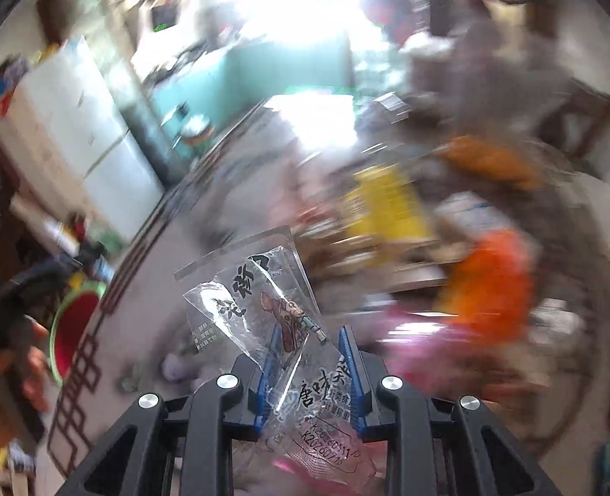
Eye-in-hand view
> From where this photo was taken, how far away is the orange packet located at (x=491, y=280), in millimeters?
In camera coordinates, the orange packet located at (x=491, y=280) has a depth of 156 millimeters.
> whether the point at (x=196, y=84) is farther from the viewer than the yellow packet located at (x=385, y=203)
Yep.
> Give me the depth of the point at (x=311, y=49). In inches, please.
Relative to the camera, the point at (x=311, y=49) sits at a depth of 75.4 inches.
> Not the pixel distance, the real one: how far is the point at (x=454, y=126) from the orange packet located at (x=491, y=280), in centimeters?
The vector from the point at (x=454, y=126) to the orange packet located at (x=491, y=280) has a length of 29.0 centimeters.
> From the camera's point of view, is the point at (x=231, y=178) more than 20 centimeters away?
Yep.
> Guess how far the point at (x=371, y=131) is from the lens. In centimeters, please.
In this image, the depth of the point at (x=371, y=131) is roughly 43.0 centimeters.
